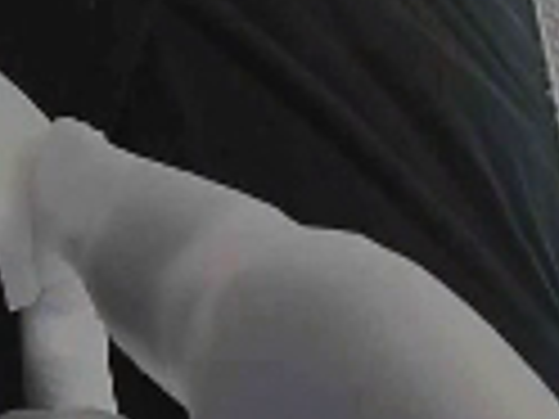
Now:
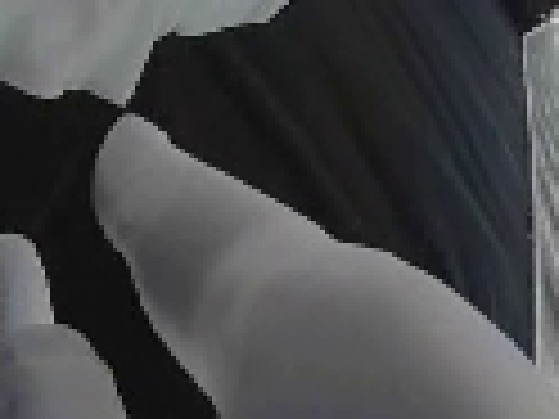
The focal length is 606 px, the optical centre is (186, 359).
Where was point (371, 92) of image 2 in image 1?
[365, 1]
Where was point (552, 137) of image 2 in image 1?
out of view
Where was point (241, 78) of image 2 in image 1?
[234, 29]
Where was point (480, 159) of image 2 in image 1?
[484, 33]
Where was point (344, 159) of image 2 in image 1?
[350, 76]
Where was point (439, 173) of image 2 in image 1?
[446, 59]
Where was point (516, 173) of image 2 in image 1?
[523, 35]
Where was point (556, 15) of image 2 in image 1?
out of view
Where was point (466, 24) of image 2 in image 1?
out of view
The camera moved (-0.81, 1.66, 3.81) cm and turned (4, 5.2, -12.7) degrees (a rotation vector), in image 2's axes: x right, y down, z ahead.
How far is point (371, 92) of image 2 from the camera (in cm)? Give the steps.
Same point in image 1: (365, 1)
Lens distortion: too large to triangulate
Estimated depth ~ 133.9 cm
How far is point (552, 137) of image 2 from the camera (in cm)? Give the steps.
Same point in image 1: out of view, so can't triangulate
Estimated depth ~ 220.4 cm
